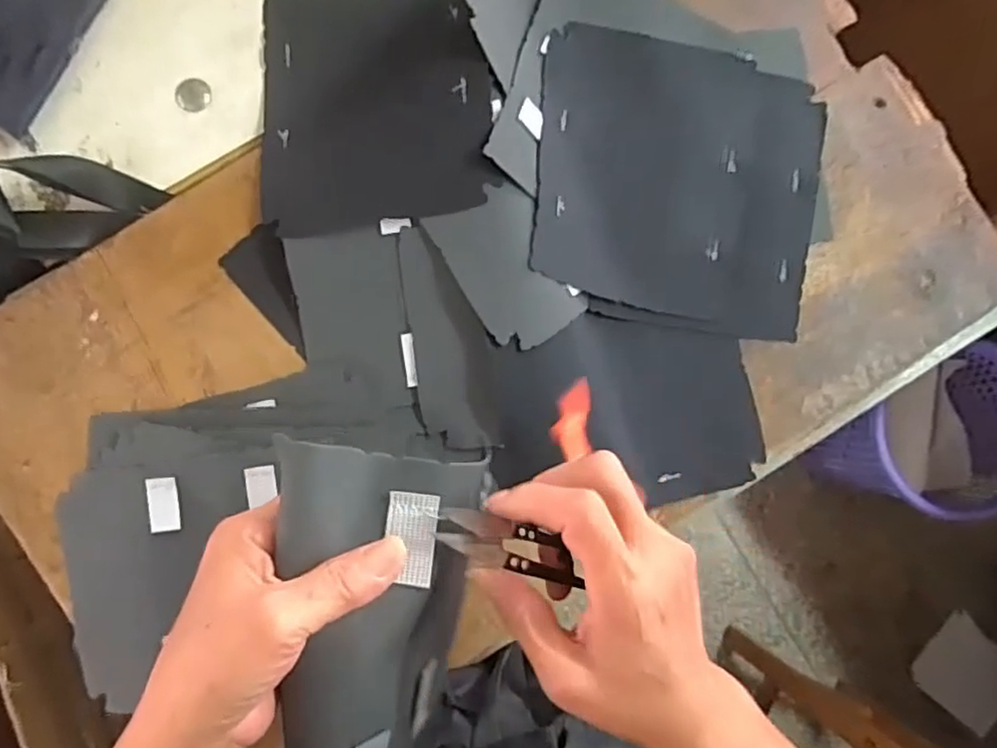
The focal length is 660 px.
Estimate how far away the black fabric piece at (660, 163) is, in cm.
47.9
